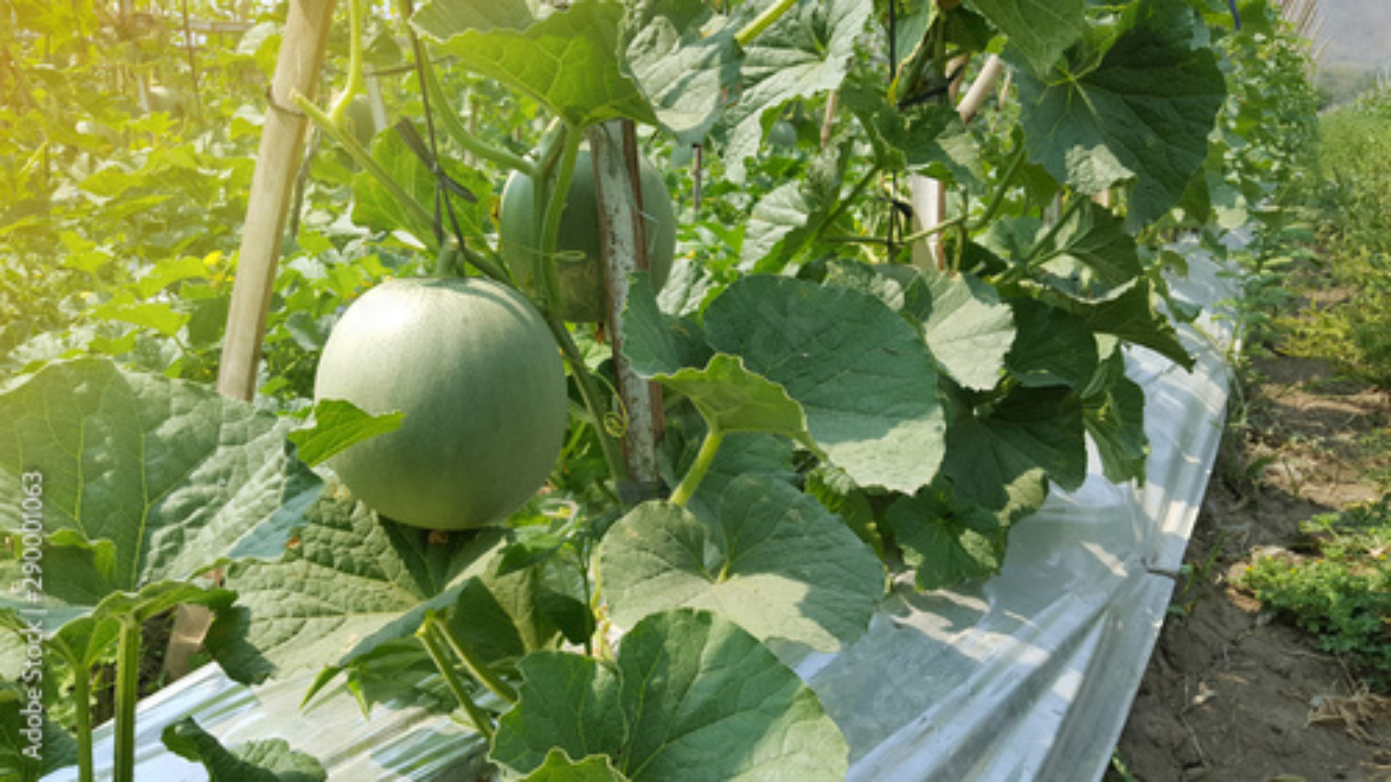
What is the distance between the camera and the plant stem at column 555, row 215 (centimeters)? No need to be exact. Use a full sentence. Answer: The plant stem at column 555, row 215 is at a depth of 85 centimeters.
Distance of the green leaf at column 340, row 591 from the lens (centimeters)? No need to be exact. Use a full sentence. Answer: From the viewpoint of this photo, the green leaf at column 340, row 591 is 83 centimeters away.
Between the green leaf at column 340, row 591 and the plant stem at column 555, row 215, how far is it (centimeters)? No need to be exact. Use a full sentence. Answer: The vector from the plant stem at column 555, row 215 to the green leaf at column 340, row 591 has a length of 26 centimeters.
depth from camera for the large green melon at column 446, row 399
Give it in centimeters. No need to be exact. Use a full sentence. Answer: The estimated depth of the large green melon at column 446, row 399 from the camera is 74 centimeters.
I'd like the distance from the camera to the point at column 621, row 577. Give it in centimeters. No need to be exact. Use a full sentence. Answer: The distance between the lens and the point at column 621, row 577 is 83 centimeters.
